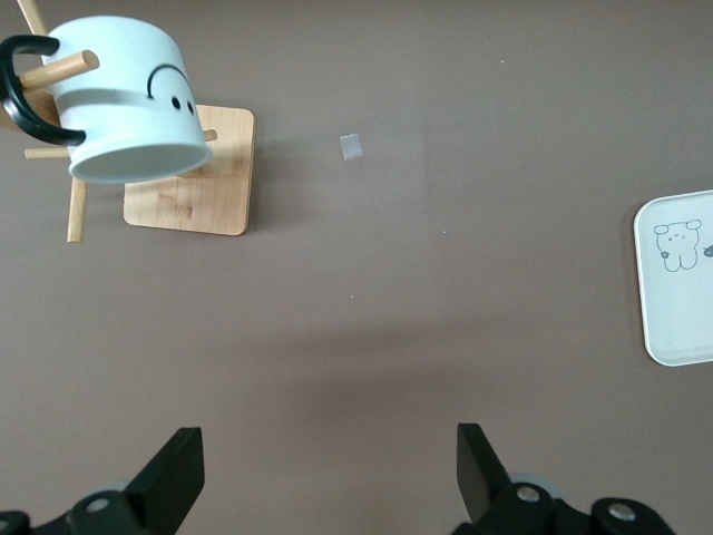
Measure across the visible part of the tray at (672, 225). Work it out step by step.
Physical size ≈ 21.8 cm
Opposite edges: (673, 196), (673, 365)
Size in the image = 365 - 196 = 169 px
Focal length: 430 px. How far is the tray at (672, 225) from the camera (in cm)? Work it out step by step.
Distance = focal length × physical size / size in the image = 430 × 21.8 / 169 = 55.5 cm
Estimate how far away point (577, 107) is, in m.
0.538
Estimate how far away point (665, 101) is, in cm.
53.5
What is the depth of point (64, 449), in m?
0.595
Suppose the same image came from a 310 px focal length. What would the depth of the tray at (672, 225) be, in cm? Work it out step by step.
Distance = focal length × physical size / size in the image = 310 × 21.8 / 169 = 40.0 cm
